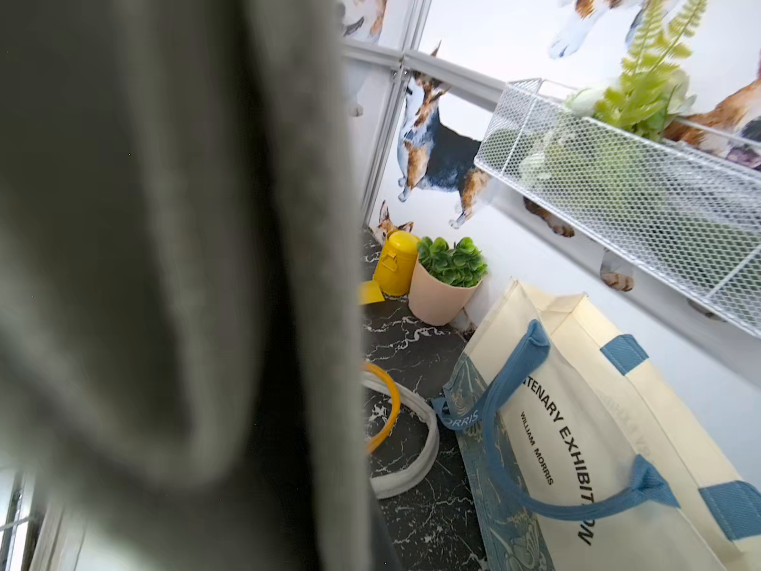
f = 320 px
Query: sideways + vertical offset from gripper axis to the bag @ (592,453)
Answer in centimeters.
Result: Go 24.3 centimeters to the right and 18.6 centimeters down.
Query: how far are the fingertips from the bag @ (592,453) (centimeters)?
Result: About 34.2 centimeters from the bag.
